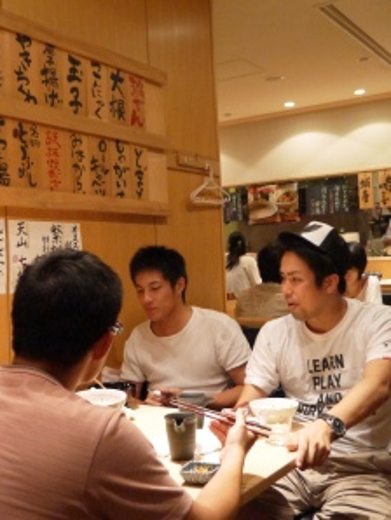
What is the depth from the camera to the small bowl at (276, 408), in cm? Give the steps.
Edge pixels: (249, 407), (298, 405)
Physical size across the line of sight: about 13.1 cm
Size in pixels = sqrt((298 - 249)^2 + (407 - 405)^2) = 49 px
Focal length: about 630 px
Depth = focal length * physical size / size in pixels = 630 * 13.1 / 49 = 168.4 cm
